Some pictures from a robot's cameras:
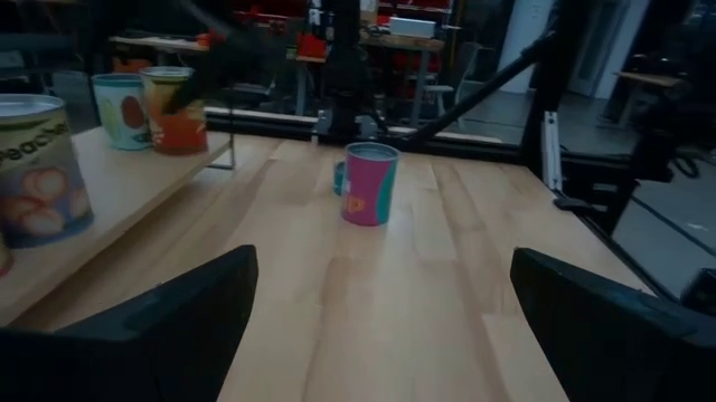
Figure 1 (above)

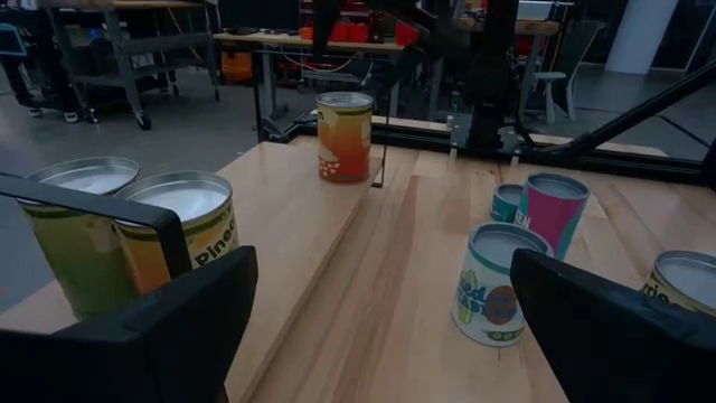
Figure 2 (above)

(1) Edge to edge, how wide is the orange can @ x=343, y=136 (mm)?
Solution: 61
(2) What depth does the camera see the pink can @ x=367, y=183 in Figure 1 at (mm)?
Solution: 406
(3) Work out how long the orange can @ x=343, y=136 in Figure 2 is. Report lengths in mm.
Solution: 110
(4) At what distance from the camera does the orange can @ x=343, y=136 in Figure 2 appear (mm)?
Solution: 433
